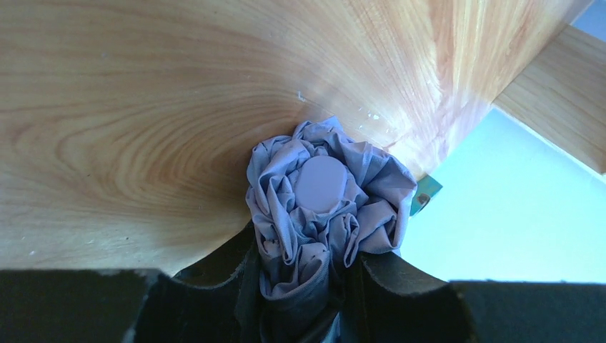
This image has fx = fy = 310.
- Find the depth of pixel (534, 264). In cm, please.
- 64.7 centimetres.
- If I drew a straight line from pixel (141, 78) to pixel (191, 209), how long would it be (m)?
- My estimate is 0.055 metres.
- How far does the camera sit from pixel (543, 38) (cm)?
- Roughly 44.5 centimetres.
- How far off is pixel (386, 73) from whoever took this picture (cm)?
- Estimated at 14.2 centimetres.
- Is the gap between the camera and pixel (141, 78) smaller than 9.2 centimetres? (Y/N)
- Y
